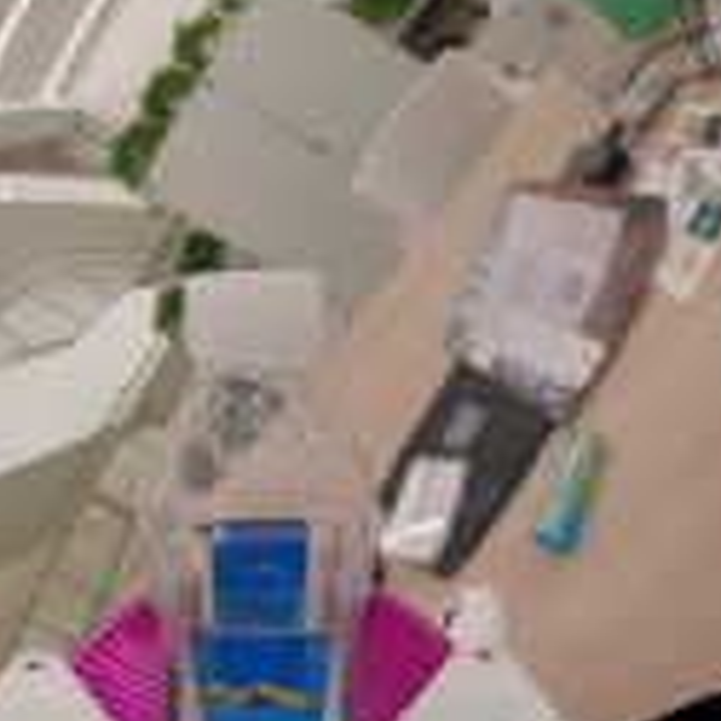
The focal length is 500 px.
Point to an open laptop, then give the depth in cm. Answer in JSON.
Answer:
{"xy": [550, 279], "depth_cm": 45.7}

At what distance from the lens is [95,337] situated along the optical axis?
4555 millimetres

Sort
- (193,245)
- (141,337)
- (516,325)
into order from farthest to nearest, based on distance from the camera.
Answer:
(141,337) → (193,245) → (516,325)

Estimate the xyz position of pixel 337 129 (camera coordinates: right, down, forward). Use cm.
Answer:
(-8.4, -130.9, 265.8)

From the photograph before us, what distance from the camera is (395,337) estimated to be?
786mm

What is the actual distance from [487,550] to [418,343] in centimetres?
37.7

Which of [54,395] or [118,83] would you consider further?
[118,83]

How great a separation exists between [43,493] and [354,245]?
301.7 cm

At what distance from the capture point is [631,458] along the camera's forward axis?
294mm

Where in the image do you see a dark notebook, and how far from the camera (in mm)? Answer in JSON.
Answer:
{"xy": [498, 475], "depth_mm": 392}

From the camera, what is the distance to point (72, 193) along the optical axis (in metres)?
5.44

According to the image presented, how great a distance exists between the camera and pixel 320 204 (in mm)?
2857

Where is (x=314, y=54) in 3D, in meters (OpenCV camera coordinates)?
(-0.176, -1.705, 2.432)

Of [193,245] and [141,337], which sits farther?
[141,337]

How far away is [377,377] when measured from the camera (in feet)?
2.48

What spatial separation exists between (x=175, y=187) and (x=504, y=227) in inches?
104.70

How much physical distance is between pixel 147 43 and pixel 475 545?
8.11 metres

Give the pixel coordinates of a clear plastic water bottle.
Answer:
(262, 608)

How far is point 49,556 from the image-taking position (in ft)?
10.45

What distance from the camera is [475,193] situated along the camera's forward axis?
32.15 inches

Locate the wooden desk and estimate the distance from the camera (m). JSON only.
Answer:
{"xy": [643, 493], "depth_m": 0.271}
